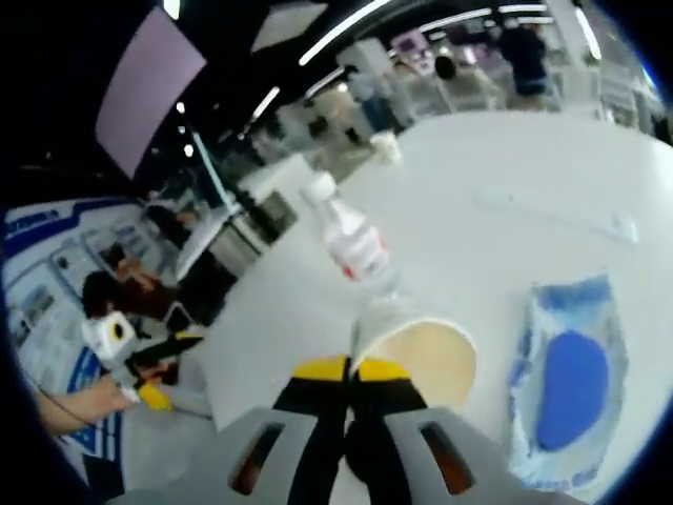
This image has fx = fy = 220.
- Please report the distance between the lens and point (285,336). Answer in a sentence.
- It's 0.329 m away.
- For point (298,273) and point (277,198), whose distance to the camera is larger? Answer in a sentence.
- Point (277,198) sits farther back.
- Along the viewing direction, how far away is point (278,332)? Answer in a sentence.
- The camera is 0.342 m from point (278,332).
- Is it point (333,311) or point (365,233) that's closer to the camera? Answer in a sentence.
- I'd say point (365,233).
